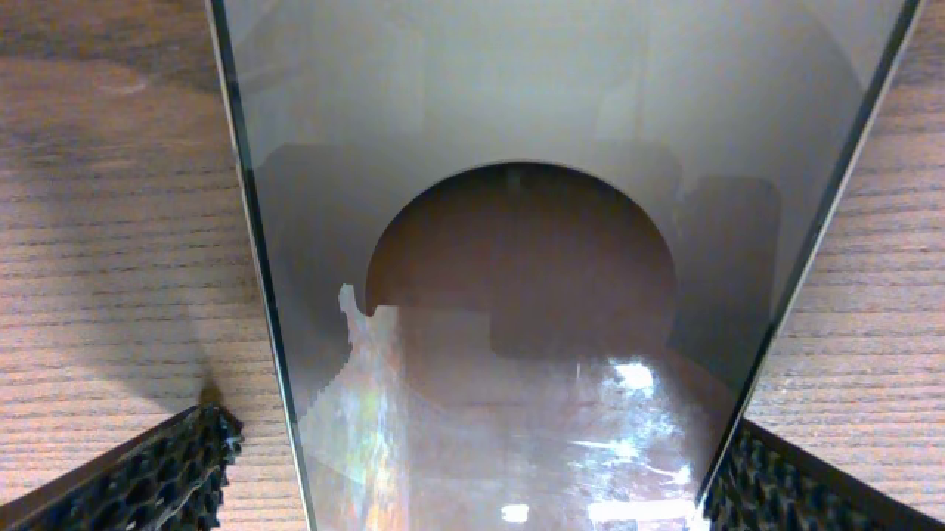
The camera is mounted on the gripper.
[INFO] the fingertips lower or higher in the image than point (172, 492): Higher.
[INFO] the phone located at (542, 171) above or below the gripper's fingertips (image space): Above.
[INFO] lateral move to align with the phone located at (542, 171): Right by 1 centimeter.
